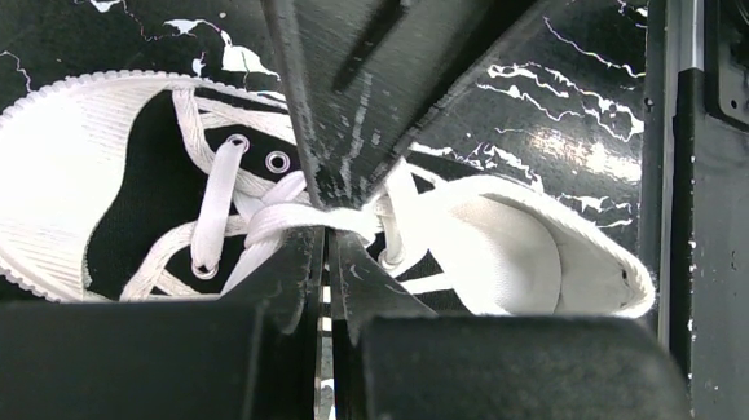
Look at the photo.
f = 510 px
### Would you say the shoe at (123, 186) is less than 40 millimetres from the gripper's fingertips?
no

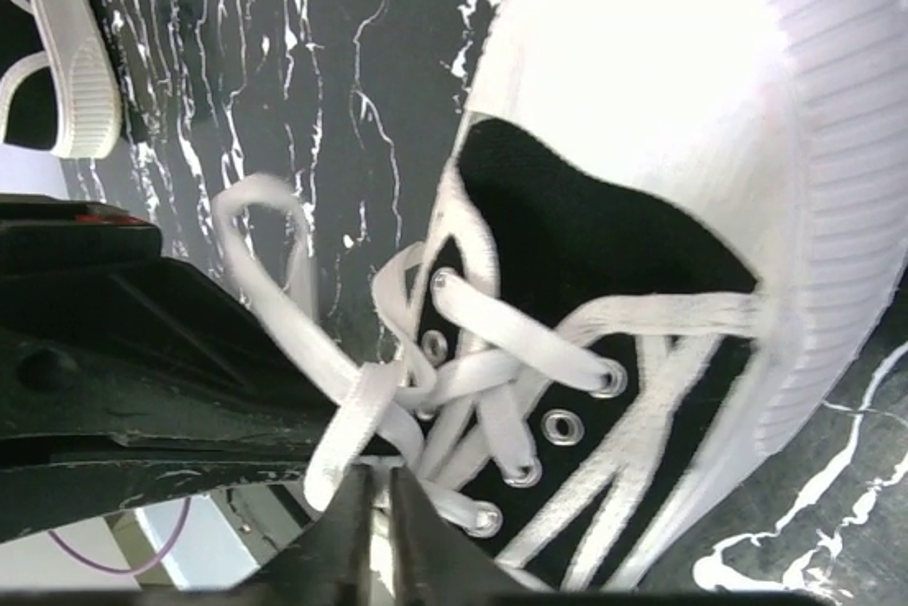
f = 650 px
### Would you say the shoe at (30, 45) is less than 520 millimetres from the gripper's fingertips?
yes

